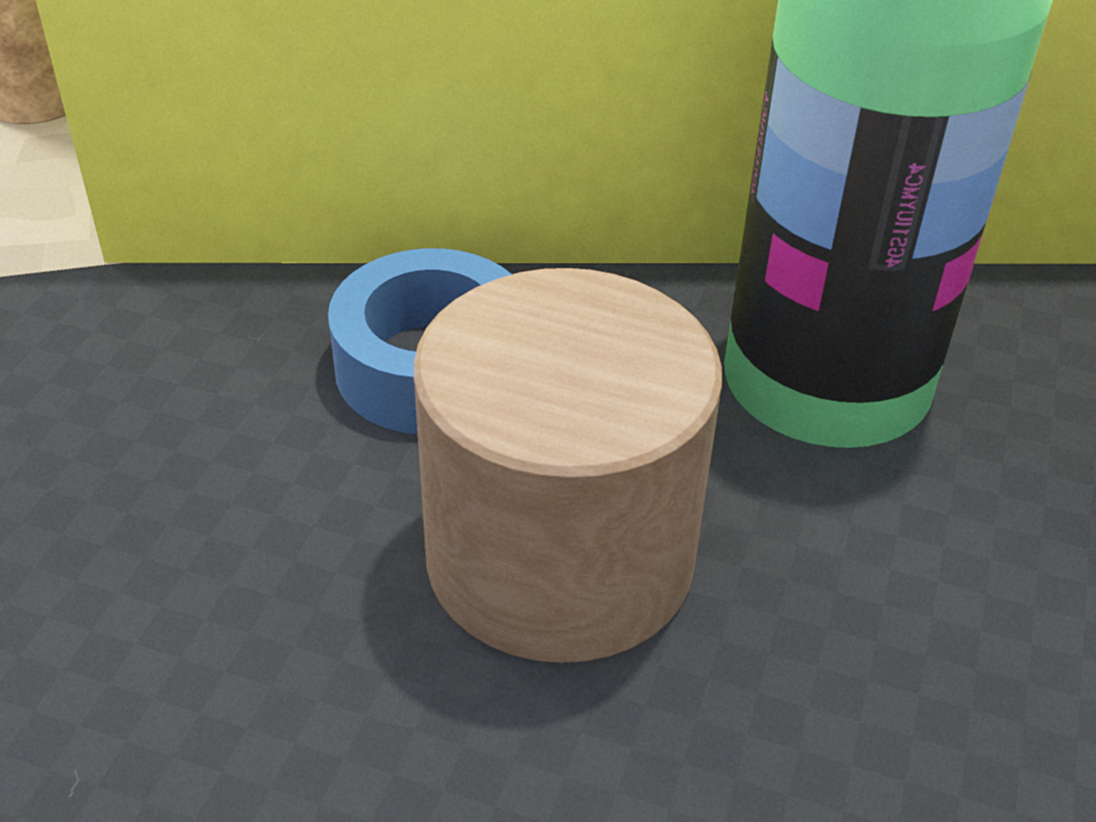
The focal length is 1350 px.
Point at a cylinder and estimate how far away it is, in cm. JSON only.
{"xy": [563, 459], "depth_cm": 24.2}
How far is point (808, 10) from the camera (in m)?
0.264
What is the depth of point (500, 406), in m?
0.252
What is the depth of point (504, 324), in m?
0.269
